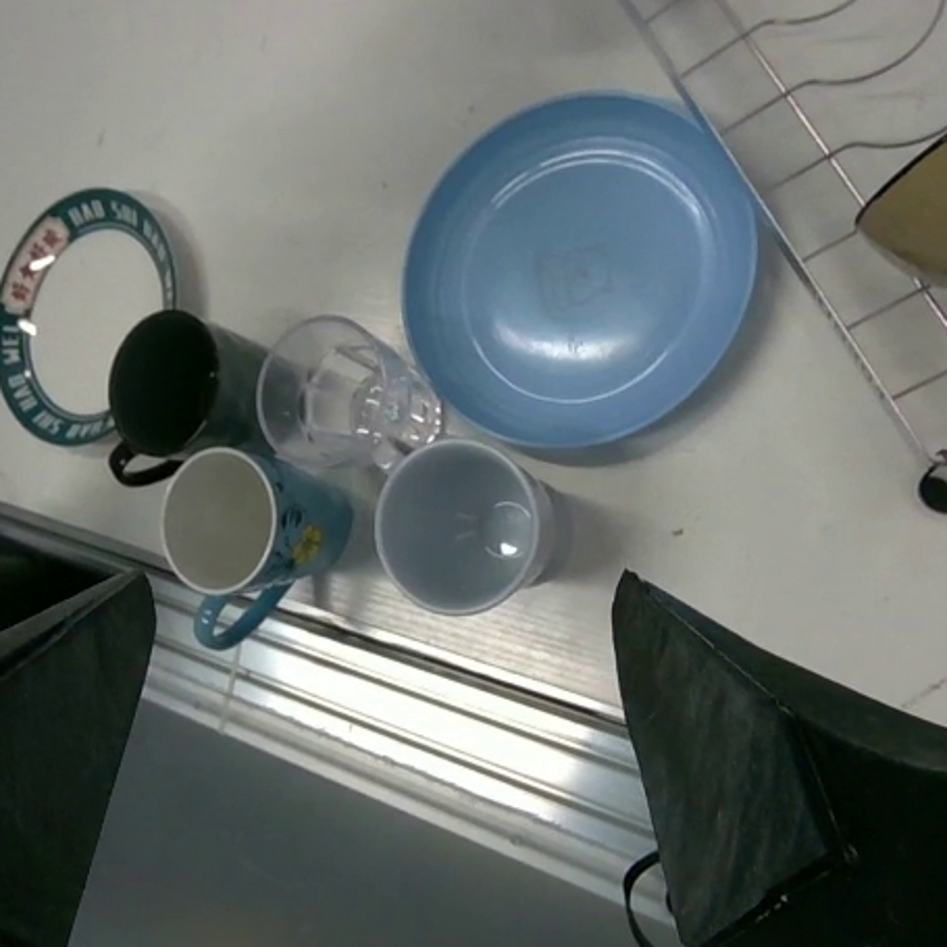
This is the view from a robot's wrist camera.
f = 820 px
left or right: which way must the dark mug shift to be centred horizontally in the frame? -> right
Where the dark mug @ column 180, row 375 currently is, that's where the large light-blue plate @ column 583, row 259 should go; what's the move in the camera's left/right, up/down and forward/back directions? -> left: 9.9 inches, down: 2.3 inches, forward: 2.6 inches
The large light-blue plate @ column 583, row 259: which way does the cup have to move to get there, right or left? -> right
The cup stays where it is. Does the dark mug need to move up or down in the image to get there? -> down
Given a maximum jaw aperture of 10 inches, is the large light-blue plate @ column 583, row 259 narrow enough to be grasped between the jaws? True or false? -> true
